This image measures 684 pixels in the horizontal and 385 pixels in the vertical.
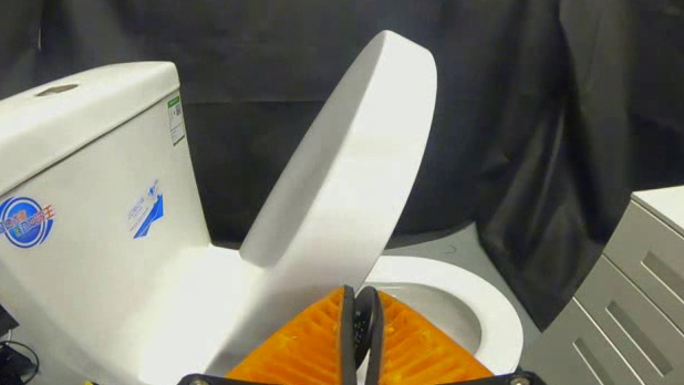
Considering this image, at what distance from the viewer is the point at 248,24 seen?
85.2 cm

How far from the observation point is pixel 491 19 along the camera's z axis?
3.101 feet

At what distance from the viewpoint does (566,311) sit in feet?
1.668

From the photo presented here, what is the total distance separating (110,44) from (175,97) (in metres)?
0.695

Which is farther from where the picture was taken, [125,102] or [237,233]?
[237,233]

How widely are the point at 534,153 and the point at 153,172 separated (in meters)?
1.116

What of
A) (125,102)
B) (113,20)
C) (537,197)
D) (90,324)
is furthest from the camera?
(537,197)

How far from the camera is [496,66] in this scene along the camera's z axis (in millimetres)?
1024

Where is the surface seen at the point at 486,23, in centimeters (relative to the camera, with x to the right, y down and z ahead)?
(45.0, -59.2, 94.8)

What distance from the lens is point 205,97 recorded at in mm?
920

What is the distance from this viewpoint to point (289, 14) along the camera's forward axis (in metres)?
0.858

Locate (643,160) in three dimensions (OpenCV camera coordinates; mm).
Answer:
(853, -63, 768)

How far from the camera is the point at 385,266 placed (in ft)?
1.484

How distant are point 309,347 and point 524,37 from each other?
124.5 cm

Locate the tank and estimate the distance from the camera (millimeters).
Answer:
(75, 172), 219 millimeters

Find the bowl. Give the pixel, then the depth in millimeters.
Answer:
(462, 298), 423 millimeters

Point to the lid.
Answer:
(345, 172)

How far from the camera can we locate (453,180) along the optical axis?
3.867ft

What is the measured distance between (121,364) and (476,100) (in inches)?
45.15

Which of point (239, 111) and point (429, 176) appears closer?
point (239, 111)
